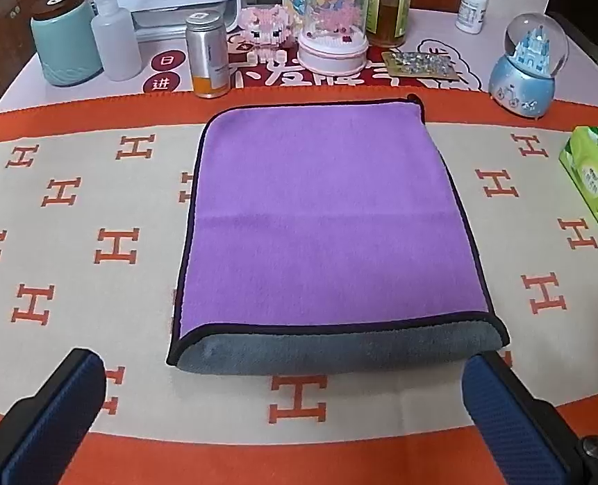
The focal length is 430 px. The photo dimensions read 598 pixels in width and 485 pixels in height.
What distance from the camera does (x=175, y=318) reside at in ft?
1.206

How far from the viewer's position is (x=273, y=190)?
0.452 meters

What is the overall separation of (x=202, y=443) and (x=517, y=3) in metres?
0.986

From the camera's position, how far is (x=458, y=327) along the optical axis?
345mm

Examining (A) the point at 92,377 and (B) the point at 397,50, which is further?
(B) the point at 397,50

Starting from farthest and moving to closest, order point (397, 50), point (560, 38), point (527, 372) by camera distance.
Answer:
point (397, 50) → point (560, 38) → point (527, 372)

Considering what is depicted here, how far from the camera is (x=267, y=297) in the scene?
382 millimetres

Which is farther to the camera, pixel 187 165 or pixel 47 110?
pixel 47 110

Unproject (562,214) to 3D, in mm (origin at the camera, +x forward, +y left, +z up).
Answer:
(455, -326, 33)

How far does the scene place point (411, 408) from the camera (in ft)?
1.085

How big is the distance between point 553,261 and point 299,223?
28.6 centimetres

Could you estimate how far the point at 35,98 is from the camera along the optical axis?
565mm

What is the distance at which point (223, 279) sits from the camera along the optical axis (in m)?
0.391

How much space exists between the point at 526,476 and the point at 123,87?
651mm

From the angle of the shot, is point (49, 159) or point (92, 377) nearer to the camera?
point (92, 377)

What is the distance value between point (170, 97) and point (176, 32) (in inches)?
7.47

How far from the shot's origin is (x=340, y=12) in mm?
548

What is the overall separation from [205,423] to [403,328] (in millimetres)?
180

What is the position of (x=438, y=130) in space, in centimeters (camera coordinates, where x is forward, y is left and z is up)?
(52.7, -18.4, 14.6)

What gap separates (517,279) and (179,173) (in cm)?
38.7

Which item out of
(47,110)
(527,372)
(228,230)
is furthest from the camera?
(47,110)

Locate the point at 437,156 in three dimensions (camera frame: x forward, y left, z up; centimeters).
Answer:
(48.5, -16.6, 10.2)

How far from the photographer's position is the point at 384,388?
0.340 meters
